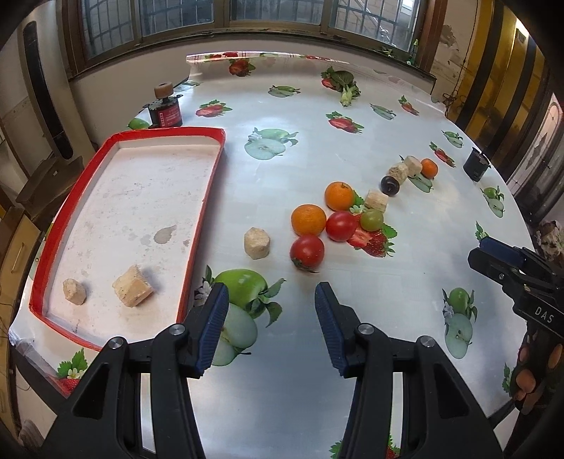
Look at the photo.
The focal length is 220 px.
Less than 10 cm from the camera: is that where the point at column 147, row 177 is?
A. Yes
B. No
B.
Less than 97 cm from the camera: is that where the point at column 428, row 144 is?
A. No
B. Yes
B.
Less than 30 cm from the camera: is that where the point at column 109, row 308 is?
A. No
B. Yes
B.
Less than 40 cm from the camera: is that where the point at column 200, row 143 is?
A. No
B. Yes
B.
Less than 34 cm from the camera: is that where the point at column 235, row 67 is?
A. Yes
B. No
B.
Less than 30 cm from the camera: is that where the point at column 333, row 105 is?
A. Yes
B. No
B.
